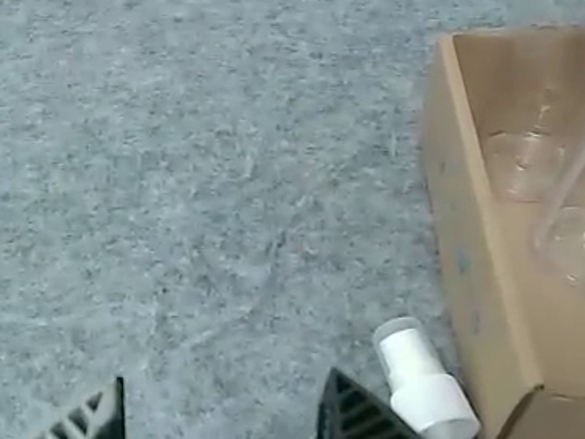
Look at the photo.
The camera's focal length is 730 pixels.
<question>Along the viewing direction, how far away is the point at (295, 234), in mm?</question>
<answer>293mm</answer>
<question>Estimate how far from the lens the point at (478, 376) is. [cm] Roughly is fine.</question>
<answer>23cm</answer>
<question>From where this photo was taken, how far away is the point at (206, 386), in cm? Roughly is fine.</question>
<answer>25cm</answer>
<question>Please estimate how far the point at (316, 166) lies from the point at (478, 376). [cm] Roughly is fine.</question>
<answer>12cm</answer>
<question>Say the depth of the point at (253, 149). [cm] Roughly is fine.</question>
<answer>33cm</answer>
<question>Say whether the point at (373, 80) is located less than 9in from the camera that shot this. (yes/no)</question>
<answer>no</answer>
